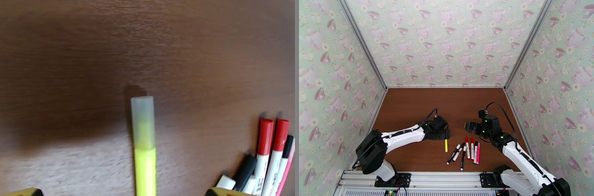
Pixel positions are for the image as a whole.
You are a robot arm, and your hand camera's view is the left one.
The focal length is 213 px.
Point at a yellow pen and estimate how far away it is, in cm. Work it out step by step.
Pixel: (145, 177)
Edge pixels: (134, 169), (156, 168)
Apparent span = √((156 − 134)² + (169 − 168)²) = 22 px
Real span ≈ 1.6 cm
Distance = focal length × real span / apparent span = 213 × 1.6 / 22 = 15.5 cm
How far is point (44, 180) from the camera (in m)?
0.133
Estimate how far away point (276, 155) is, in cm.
19.3
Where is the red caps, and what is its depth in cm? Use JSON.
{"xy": [265, 130], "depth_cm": 18.0}
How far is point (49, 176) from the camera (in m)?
0.134
